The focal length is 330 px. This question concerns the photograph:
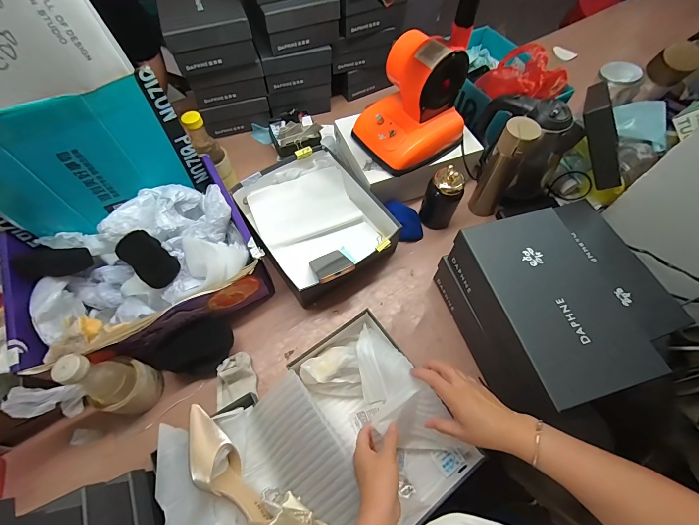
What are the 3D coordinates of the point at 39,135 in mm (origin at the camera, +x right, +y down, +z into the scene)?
(-492, -202, 520)

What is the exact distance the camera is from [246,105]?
911 millimetres

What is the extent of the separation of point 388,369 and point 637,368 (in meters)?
0.34

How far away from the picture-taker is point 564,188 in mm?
812

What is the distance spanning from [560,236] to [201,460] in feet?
2.25

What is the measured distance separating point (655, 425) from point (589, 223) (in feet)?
1.73

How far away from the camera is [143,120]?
573mm

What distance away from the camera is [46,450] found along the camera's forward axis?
576 millimetres

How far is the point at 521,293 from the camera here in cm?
50.8

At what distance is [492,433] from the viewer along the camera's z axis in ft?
1.37

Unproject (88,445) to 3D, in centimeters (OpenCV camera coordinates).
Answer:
(-45.9, 32.1, 57.5)

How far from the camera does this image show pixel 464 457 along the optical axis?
21.39 inches

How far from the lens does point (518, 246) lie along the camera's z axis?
0.54 m

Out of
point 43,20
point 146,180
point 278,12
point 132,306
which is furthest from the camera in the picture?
point 278,12

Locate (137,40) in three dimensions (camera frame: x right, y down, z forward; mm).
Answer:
(-613, -643, 949)

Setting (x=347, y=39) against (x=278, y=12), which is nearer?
(x=278, y=12)

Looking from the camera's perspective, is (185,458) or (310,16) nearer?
(185,458)

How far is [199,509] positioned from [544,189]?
96.1cm

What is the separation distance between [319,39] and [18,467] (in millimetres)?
1066

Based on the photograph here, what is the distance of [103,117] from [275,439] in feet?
1.95

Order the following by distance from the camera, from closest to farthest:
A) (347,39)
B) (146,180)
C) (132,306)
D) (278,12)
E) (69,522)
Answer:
(69,522) < (132,306) < (146,180) < (278,12) < (347,39)

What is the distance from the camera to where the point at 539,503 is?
75.1cm
